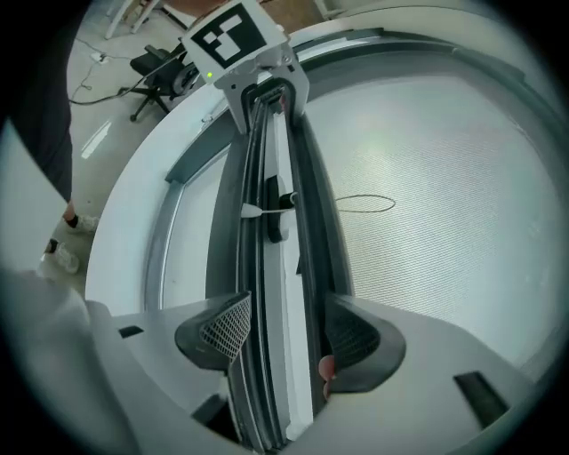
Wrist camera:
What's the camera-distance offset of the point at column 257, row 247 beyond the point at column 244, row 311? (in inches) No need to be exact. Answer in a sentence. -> How much farther the point at column 257, row 247 is than the point at column 244, row 311 from the camera: 3 in.
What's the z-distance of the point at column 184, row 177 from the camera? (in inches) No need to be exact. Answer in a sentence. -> Along the camera's viewing axis, the point at column 184, row 177 is 25 in out.
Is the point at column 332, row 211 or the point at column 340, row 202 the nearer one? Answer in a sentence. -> The point at column 332, row 211 and the point at column 340, row 202 differ in depth, and the closer of them is the point at column 332, row 211.
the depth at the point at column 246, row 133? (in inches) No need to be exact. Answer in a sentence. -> The camera sees the point at column 246, row 133 at a depth of 8 in.
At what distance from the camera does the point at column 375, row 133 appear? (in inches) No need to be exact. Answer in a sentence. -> The distance between the camera and the point at column 375, row 133 comes out to 8 in.
